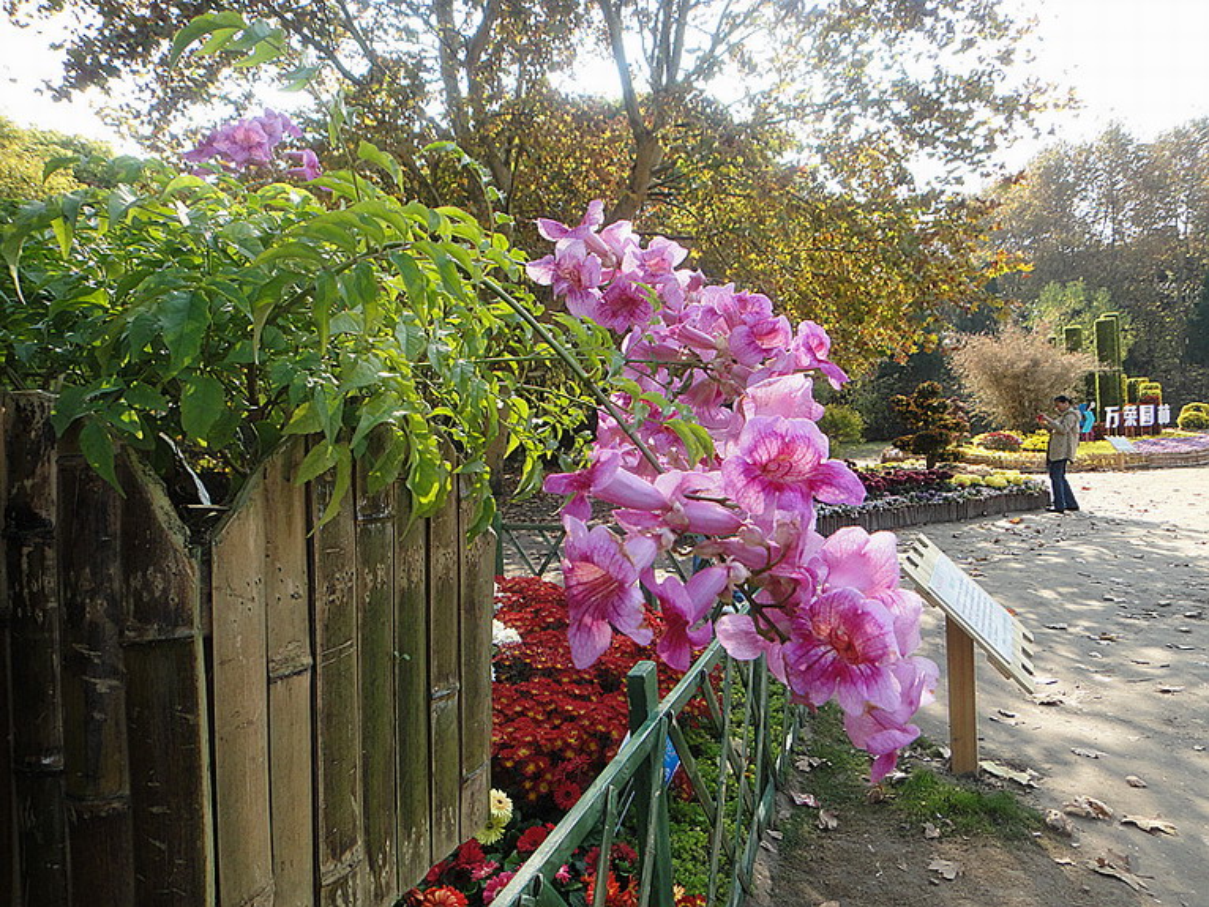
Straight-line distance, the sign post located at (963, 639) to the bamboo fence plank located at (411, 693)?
1.96 m
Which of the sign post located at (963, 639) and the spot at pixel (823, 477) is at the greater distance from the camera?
the sign post located at (963, 639)
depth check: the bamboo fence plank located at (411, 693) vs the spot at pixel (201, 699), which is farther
the bamboo fence plank located at (411, 693)
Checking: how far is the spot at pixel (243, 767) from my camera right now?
1.42 m
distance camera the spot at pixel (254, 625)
1.42 m
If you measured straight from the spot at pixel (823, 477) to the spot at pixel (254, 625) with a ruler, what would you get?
0.73 m
